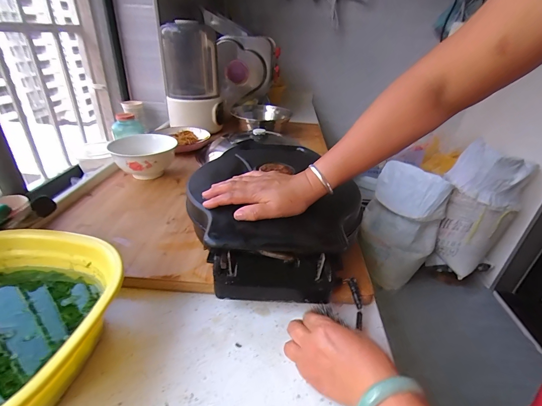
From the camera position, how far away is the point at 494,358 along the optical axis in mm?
1214

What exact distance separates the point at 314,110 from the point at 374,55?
1.612ft

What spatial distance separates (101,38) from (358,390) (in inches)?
42.62

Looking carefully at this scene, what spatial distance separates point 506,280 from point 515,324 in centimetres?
24.6

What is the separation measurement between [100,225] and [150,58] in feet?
2.42

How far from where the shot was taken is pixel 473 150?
1.32 m

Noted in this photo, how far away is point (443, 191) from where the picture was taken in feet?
4.39

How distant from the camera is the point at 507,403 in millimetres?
1056

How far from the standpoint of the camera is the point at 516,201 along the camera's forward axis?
1285 mm

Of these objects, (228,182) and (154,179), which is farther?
(154,179)

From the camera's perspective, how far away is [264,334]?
384mm

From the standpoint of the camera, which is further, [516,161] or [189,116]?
[516,161]

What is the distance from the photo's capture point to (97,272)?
388 mm

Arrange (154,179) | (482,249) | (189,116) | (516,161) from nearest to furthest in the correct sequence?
(154,179) < (189,116) < (516,161) < (482,249)

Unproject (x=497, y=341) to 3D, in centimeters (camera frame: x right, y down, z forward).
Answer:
(101.0, 61.8, 127.6)

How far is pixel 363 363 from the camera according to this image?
26.8 cm

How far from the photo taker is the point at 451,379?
1.16 metres

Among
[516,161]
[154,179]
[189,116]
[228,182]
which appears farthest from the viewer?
[516,161]

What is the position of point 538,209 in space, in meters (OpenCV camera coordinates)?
(1.225, 0.029, 1.310)

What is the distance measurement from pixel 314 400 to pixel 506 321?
5.040 ft

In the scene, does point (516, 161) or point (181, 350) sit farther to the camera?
point (516, 161)

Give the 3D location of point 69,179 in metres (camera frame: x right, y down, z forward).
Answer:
(-0.579, -0.069, 0.821)

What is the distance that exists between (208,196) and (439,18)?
1.88 m
